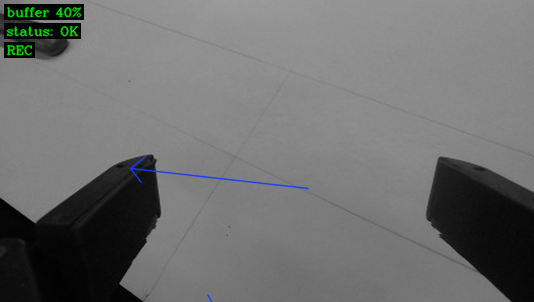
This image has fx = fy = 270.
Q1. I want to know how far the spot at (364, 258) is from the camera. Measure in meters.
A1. about 0.168m

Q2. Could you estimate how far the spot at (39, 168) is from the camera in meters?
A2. about 0.214m

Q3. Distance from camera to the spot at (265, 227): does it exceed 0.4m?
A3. no

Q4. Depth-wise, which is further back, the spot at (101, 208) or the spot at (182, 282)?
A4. the spot at (182, 282)

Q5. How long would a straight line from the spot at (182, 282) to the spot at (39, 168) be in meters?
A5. about 0.151m

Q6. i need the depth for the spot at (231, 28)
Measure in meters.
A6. about 0.269m

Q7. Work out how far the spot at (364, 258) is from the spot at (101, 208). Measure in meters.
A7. about 0.154m

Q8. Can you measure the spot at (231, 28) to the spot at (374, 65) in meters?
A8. about 0.141m

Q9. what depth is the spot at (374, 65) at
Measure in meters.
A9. about 0.234m

